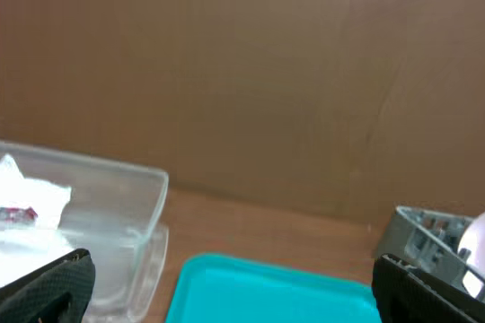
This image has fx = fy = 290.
fingertip distance (the large teal plastic serving tray near [233, 290]) (inches): 12.6
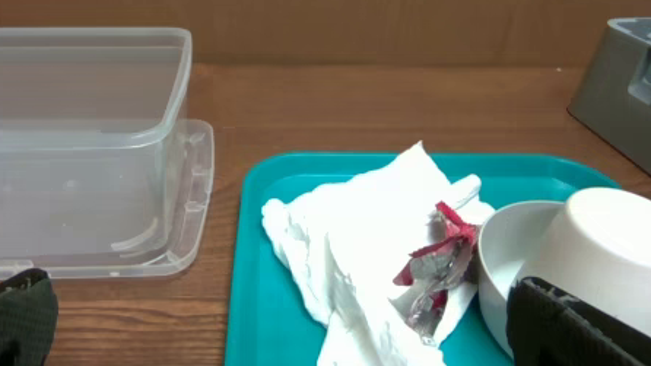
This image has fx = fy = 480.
fingertip distance (the white cup near [615, 255]) (inches): 7.7
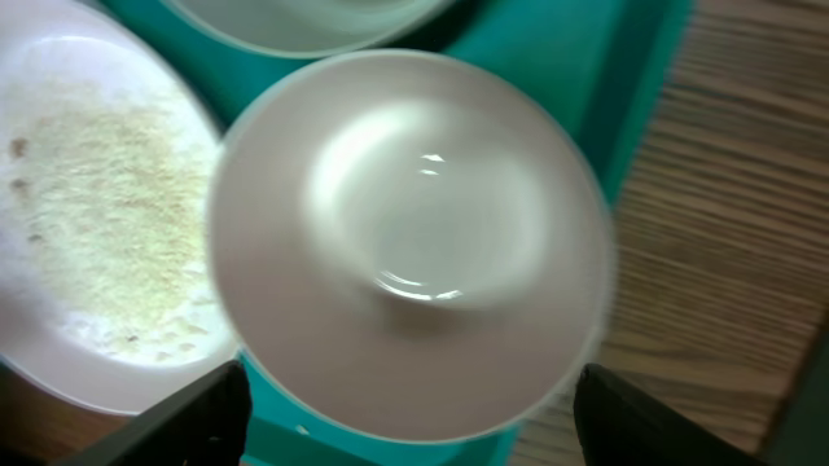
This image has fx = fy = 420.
fingertip distance (the small bowl near [303, 27]) (inches): 4.4
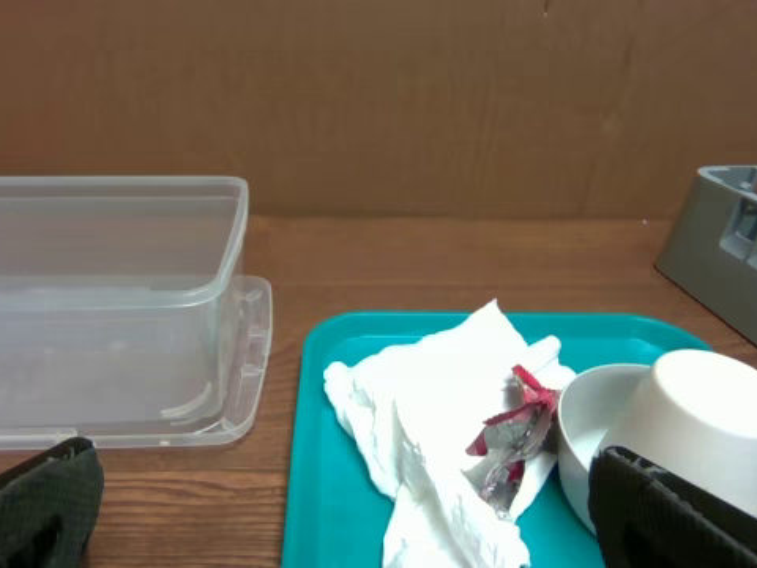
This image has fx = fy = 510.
fingertip distance (the teal tray near [338, 507]) (inches): 7.6
